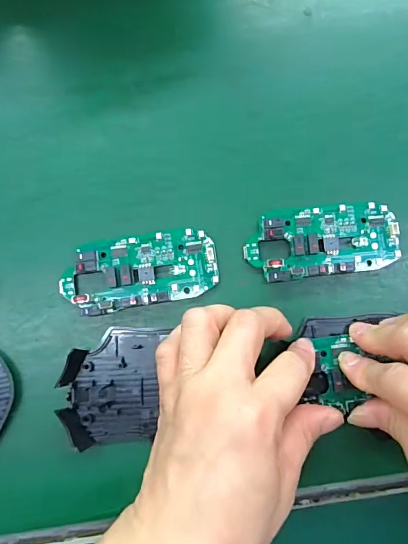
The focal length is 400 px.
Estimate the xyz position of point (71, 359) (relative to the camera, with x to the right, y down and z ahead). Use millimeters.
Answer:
(-80, 53, 253)

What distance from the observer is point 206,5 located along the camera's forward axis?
27.9 centimetres

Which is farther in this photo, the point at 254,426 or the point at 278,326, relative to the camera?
the point at 278,326

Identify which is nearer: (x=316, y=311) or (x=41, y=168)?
(x=316, y=311)

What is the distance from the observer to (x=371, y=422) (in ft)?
0.723

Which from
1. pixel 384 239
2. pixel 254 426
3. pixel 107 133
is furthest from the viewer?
pixel 107 133

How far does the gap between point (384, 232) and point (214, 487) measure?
181 mm

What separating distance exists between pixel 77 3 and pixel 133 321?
0.227 metres

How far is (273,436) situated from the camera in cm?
17.4

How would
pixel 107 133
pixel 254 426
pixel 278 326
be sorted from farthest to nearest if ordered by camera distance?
1. pixel 107 133
2. pixel 278 326
3. pixel 254 426

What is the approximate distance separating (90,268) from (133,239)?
3.2 cm

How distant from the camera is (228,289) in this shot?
0.261m

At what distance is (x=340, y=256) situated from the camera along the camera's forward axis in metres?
0.251

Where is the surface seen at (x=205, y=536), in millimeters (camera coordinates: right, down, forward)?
(1, 106, 164)

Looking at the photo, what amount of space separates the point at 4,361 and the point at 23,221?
91 millimetres

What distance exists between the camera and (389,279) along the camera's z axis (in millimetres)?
250

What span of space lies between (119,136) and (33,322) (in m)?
0.136

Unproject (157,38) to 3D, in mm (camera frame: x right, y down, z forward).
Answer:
(-32, -164, 282)

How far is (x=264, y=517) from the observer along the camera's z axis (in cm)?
17.0

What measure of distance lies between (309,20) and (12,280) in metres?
0.267

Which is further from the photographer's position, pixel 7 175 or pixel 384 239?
pixel 7 175

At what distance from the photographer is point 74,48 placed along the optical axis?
28.8cm

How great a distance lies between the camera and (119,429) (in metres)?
0.252
